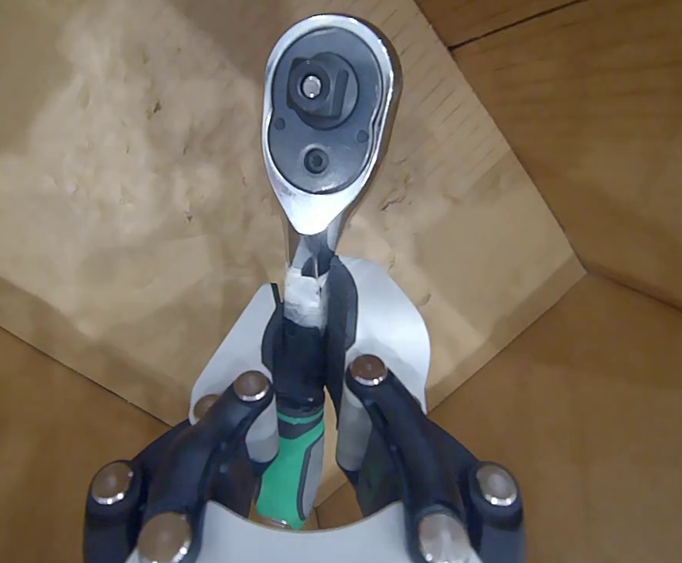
3D distance between the surface at (35, 52) and the surface at (274, 360)	0.137 metres
depth difference (the surface at (35, 52) farther than the surface at (358, 135))	0.030 metres
farthest of the surface at (93, 403) and the surface at (305, 426)	the surface at (93, 403)
farther of the surface at (274, 360) and the surface at (254, 192)	the surface at (254, 192)
distance camera to the surface at (124, 62)	0.127 metres
